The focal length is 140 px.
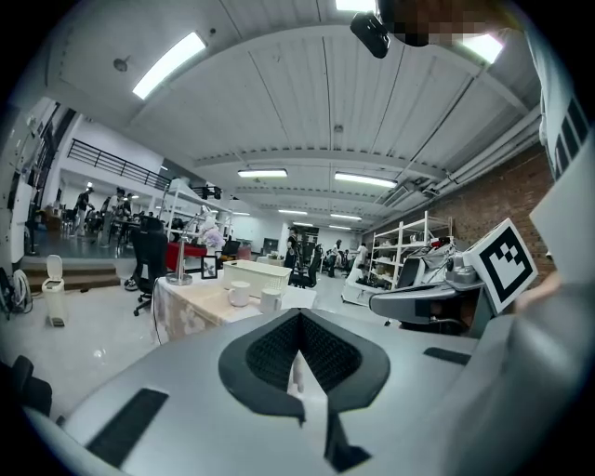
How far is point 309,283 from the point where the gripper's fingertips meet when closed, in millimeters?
2627

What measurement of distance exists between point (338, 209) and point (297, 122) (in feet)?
11.266

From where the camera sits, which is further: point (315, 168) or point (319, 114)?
point (315, 168)

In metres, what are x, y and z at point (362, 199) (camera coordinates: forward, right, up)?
(3.887, 1.926, 1.243)

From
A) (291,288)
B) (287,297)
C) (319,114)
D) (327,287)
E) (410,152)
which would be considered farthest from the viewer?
(327,287)

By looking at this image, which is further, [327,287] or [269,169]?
[327,287]

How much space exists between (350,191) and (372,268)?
2761 millimetres

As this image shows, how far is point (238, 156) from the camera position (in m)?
2.439

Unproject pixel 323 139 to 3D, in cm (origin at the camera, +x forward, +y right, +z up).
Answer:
(202.3, 42.5, 168.3)

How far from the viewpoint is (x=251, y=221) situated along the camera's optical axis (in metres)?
5.092

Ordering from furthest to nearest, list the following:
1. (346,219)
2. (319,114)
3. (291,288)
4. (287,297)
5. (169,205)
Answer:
(346,219), (169,205), (319,114), (291,288), (287,297)

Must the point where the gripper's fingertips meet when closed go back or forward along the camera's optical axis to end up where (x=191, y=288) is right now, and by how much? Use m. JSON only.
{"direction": "forward", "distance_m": 0.478}

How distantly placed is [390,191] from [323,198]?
1.988 meters

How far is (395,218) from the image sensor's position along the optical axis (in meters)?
4.007

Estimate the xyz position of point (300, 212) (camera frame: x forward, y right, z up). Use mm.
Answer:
(4840, 114, 999)

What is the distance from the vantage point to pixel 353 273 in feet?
12.793

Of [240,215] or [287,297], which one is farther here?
[240,215]

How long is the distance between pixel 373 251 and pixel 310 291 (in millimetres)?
4398

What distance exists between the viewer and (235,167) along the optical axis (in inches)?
122.86

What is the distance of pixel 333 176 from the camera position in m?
3.119

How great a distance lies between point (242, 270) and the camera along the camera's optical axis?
2.218 feet

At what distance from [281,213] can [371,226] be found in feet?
10.995

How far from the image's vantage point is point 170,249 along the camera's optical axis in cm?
193.3

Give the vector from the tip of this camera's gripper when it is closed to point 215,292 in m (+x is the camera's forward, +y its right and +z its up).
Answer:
(0.514, -0.420, -0.205)

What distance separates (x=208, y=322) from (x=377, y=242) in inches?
205.91

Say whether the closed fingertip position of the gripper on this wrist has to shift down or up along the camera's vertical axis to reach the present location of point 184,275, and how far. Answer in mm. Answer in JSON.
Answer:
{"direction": "down", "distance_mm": 146}

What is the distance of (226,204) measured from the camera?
170.65 inches
